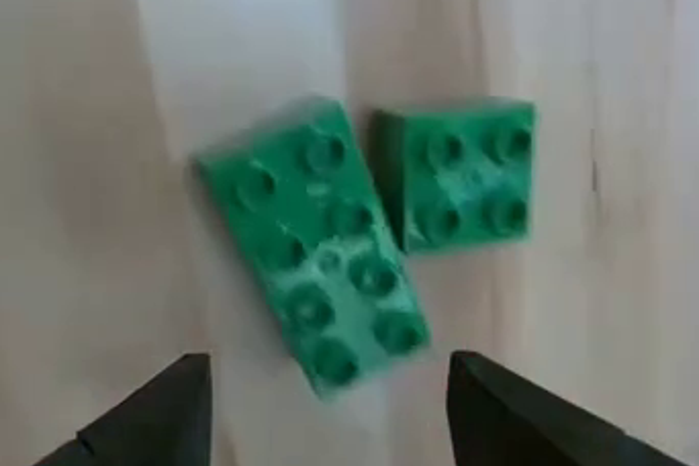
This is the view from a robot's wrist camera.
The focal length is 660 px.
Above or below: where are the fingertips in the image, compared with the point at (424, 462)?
In the image, the fingertips are above the point at (424, 462).
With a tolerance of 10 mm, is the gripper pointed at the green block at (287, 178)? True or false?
false
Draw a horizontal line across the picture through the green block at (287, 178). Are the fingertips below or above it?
The fingertips appear below the green block at (287, 178) in the picture.
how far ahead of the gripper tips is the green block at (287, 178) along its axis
Close to 1.8 in.
